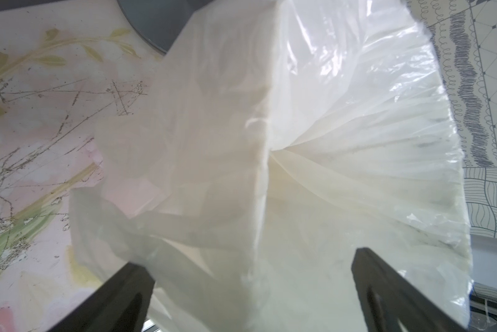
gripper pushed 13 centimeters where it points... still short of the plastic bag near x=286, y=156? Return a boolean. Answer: true
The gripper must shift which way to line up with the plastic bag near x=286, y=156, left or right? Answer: right
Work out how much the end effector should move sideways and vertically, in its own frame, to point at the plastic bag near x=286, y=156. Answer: 4.2 centimeters right, 5.4 centimeters down
